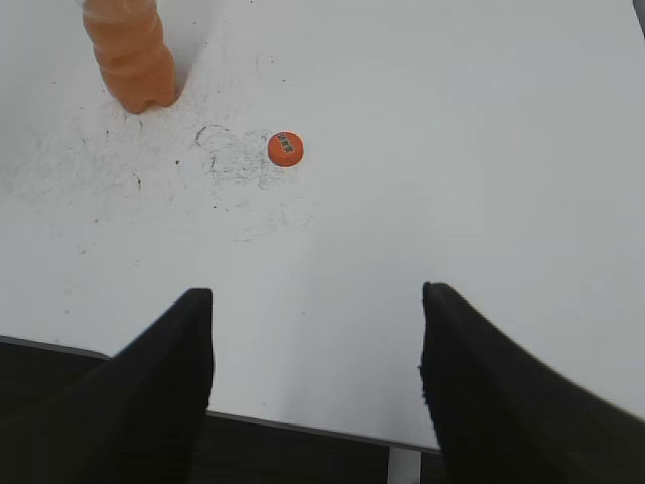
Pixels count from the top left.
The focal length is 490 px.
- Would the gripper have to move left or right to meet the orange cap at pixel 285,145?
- left
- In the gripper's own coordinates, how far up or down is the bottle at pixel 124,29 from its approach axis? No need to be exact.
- 2 inches up
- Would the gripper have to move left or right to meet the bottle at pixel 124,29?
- left
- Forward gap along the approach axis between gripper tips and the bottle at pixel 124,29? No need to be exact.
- 11 inches
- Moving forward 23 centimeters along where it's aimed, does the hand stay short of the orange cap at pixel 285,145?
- yes
